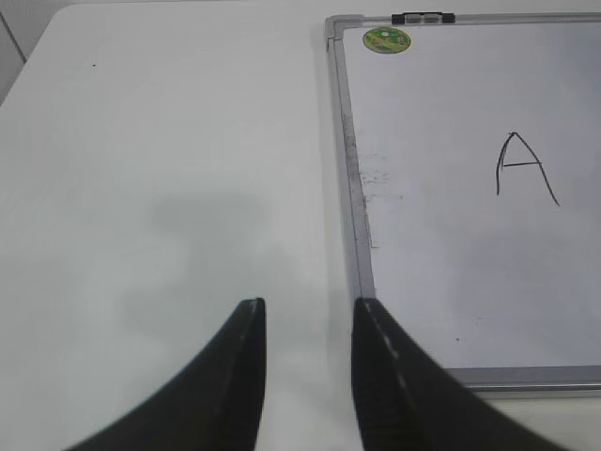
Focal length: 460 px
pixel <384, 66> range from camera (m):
0.514
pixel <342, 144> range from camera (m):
0.438
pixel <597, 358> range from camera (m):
0.307
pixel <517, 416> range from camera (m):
0.290
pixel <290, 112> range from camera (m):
0.470
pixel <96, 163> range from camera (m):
0.425
